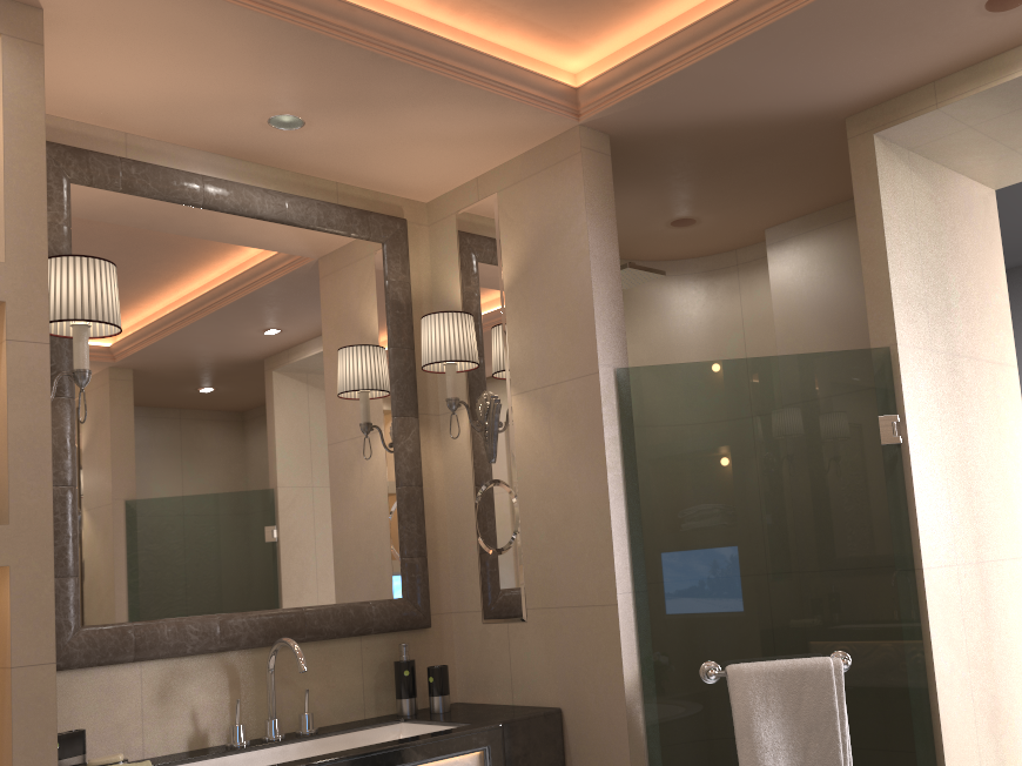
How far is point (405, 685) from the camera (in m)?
3.057
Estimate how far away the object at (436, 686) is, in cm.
308.5
